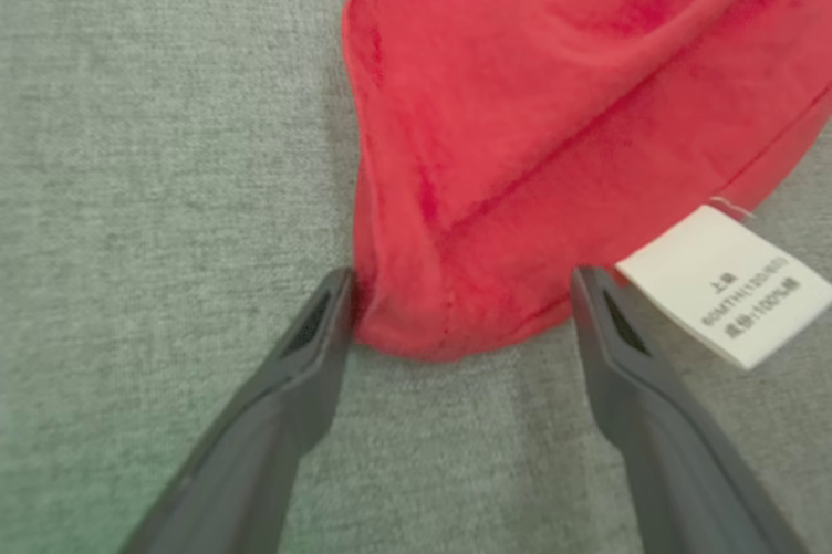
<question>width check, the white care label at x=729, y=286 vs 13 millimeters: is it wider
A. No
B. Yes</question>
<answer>B. Yes</answer>
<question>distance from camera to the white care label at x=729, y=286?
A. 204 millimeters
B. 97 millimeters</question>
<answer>B. 97 millimeters</answer>
